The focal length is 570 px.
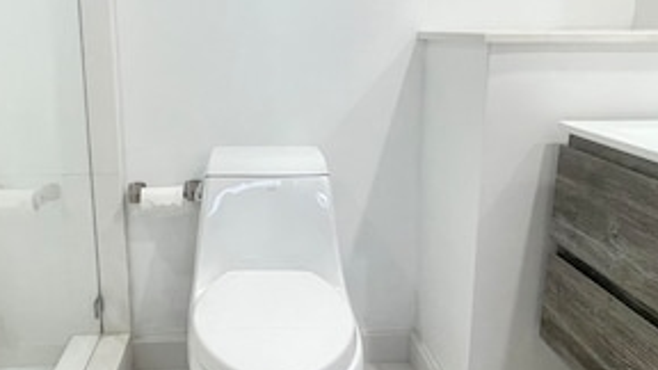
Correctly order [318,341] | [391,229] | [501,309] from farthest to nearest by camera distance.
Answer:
[391,229]
[501,309]
[318,341]

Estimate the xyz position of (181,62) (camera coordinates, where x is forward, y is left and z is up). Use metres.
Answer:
(1.63, 0.45, 0.37)

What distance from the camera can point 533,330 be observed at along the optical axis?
1.55 metres

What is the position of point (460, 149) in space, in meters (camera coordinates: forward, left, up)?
(1.53, -0.33, 0.10)

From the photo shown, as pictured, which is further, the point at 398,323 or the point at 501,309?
the point at 398,323

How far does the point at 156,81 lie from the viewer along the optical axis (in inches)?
64.4

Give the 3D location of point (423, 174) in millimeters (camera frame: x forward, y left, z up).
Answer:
(1822, -282, 37)

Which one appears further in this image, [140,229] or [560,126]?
[140,229]

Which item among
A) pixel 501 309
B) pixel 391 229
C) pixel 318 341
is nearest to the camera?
pixel 318 341

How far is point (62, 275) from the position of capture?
4.69 feet

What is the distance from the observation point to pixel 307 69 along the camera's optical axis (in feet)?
5.61

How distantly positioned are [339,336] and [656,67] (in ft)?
3.20

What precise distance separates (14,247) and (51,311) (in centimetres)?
31

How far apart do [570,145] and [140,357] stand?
4.70 ft

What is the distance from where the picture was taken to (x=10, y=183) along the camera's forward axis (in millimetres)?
1100

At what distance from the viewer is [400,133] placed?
1811 mm

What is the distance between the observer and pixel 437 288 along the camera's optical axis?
69.5 inches

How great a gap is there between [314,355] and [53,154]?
79cm

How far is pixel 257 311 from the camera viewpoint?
1319 mm

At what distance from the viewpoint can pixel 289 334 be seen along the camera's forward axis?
1.23 metres

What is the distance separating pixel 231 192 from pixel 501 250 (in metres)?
0.72

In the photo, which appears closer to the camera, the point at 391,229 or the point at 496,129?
the point at 496,129

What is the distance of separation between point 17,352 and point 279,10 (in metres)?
1.13
